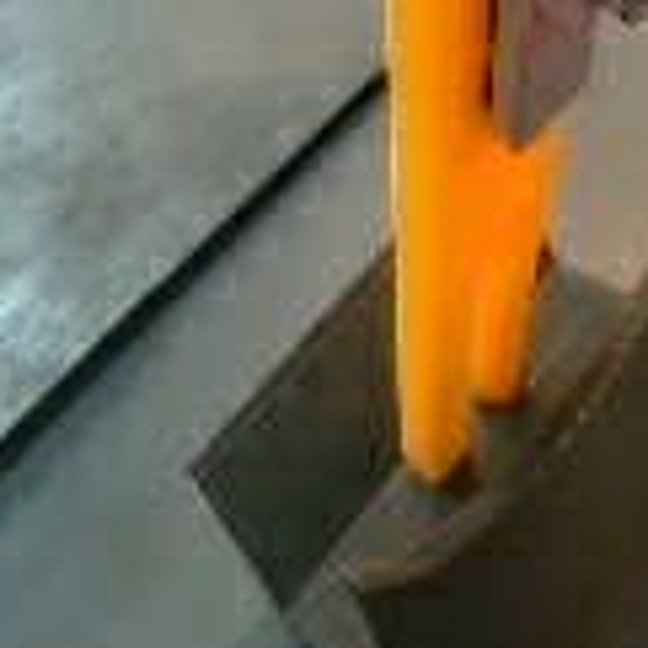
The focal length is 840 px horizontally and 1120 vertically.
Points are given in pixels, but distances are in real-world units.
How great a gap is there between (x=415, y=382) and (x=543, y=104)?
78 mm

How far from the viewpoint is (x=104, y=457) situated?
1.058ft

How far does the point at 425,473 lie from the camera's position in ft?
0.776

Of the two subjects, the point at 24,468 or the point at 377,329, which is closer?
the point at 377,329

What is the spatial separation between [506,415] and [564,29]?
0.402 ft

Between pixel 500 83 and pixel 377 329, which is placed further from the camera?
pixel 377 329

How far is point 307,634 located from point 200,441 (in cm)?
8.9

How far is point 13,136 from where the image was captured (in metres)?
0.366

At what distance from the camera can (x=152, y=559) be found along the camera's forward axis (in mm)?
281

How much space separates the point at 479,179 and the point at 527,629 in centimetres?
6.9

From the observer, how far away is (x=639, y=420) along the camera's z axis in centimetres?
17.7

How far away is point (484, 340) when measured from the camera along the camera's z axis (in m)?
0.222

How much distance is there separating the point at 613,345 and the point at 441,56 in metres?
0.063

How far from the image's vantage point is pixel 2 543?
318 millimetres

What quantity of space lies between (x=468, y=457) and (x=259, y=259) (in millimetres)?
146

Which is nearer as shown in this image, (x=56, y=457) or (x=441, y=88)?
(x=441, y=88)

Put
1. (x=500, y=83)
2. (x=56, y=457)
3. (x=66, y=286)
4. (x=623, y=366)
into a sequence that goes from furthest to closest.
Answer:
1. (x=66, y=286)
2. (x=56, y=457)
3. (x=623, y=366)
4. (x=500, y=83)

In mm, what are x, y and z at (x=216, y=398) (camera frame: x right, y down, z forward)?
(-38, 20, 315)

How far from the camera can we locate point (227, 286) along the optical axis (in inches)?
14.03

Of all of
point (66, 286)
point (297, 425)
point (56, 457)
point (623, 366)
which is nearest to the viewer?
point (623, 366)

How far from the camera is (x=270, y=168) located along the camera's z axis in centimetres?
38.1

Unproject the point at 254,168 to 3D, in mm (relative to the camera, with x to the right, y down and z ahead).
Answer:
(-30, -52, 379)

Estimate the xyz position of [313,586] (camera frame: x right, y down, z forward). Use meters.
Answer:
(-0.002, 0.053, 0.238)
